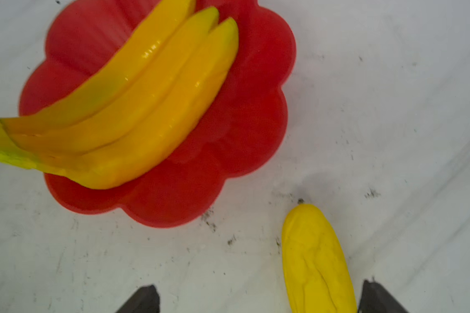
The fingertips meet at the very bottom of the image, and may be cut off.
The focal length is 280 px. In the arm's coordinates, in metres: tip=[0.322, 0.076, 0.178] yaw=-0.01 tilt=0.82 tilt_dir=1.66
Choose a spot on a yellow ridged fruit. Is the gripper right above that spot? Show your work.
Yellow ridged fruit: at (317, 278)
Where the gripper would land: (271, 265)
Error right in the picture ≈ 0.035 m
Error up in the picture ≈ -0.007 m
Picture right, in the arm's axes = (cos(yaw), sin(yaw)) = (cos(-0.01), sin(-0.01)) = (1.000, -0.010)
Picture up, in the arm's axes = (-sin(yaw), cos(yaw)) = (0.010, 1.000)
Move = error right × picture right + error up × picture up = 0.035 × (1.000, -0.010) + (-0.007) × (0.010, 1.000) = (0.035, -0.007) m
Goal = tip + move = (0.322, 0.076) + (0.035, -0.007) = (0.357, 0.069) m
Length of the move = √(0.035² + (-0.007)²) = 0.036 m
Lined up (within 0.02 m)? 0.036 ≥ 0.02, so no
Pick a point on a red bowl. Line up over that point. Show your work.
Red bowl: at (234, 140)
Where the gripper would land: (271, 265)
Error right in the picture ≈ -0.032 m
Error up in the picture ≈ 0.104 m
Picture right, in the arm's axes = (cos(yaw), sin(yaw)) = (cos(-0.01), sin(-0.01)) = (1.000, -0.010)
Picture up, in the arm's axes = (-sin(yaw), cos(yaw)) = (0.010, 1.000)
Move = error right × picture right + error up × picture up = -0.032 × (1.000, -0.010) + 0.104 × (0.010, 1.000) = (-0.031, 0.104) m
Goal = tip + move = (0.322, 0.076) + (-0.031, 0.104) = (0.291, 0.180) m
Length of the move = √((-0.031)² + 0.104²) = 0.109 m
Lined up already (within 0.02 m)? 0.109 ≥ 0.02, so no
